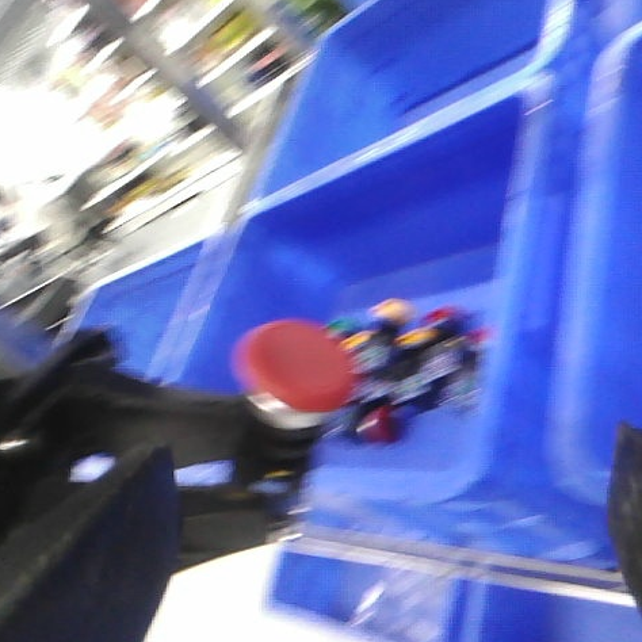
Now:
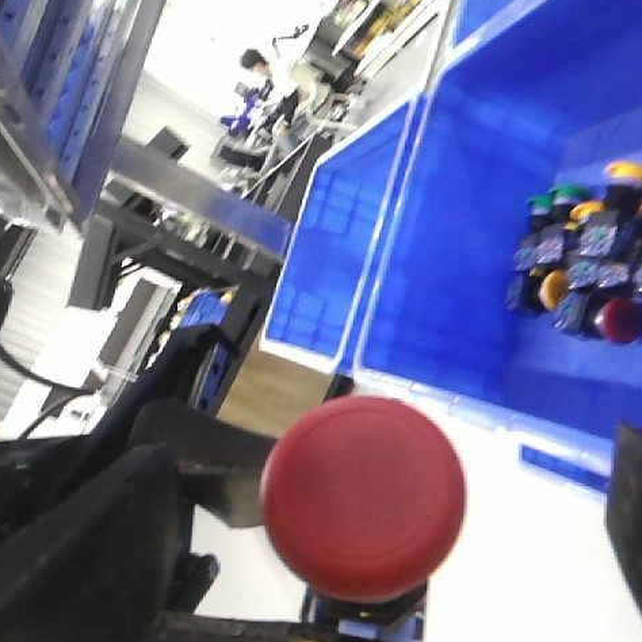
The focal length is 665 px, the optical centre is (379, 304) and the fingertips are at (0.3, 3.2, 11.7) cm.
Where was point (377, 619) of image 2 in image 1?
[288, 478]
